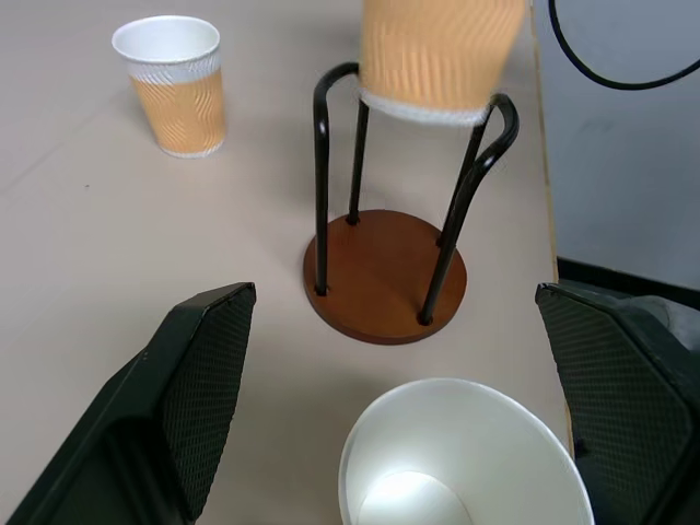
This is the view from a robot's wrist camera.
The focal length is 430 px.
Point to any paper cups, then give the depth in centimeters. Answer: (175, 82), 29.0 cm
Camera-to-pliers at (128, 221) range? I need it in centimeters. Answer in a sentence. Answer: I don't see the pliers anywhere in the frame.
